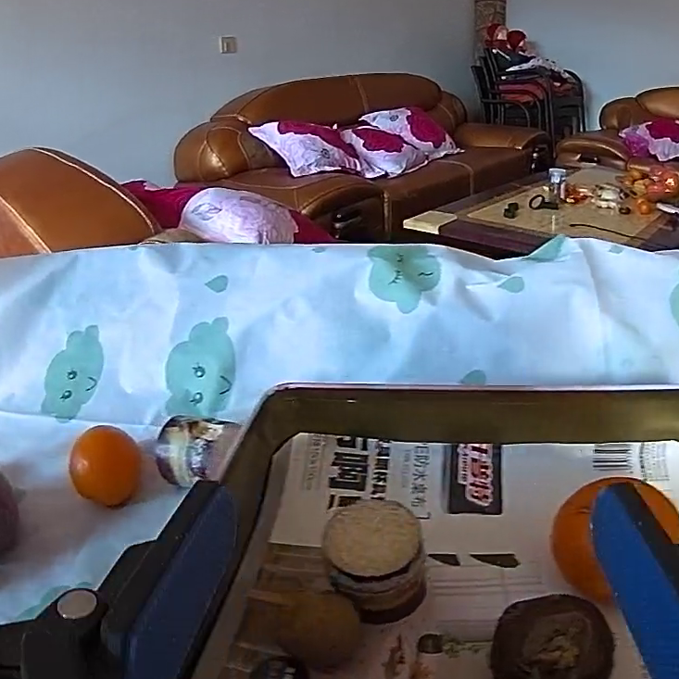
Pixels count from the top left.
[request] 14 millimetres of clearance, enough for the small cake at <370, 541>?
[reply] No.
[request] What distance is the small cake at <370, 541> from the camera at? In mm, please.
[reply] About 178 millimetres.
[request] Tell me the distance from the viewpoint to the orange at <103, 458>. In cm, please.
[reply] About 22.5 centimetres.
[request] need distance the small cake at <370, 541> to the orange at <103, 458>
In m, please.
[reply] About 0.133 metres.
